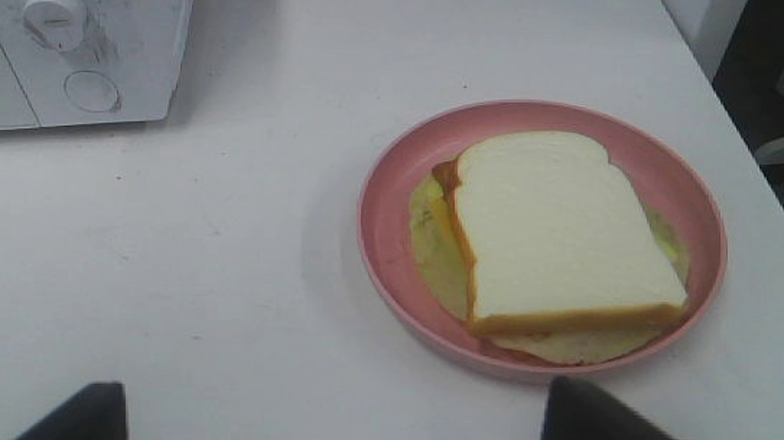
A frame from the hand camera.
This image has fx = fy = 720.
If this photo were placed immediately to the right of another photo, would the round button @ (91, 91) be closer to the join than to this photo's outer edge?
A: yes B: no
Answer: A: yes
Which border of the image, left or right, is nearer to the microwave @ (7, 26)?
A: left B: right
Answer: A: left
To protect a centred gripper from the round button @ (91, 91), on which side should a bumper pad go, left or right?
A: left B: right
Answer: A: left
Which way should the wrist camera pan, right or left, to push the pink plate @ (666, 182) out of the image soonest?
A: right B: left
Answer: B: left
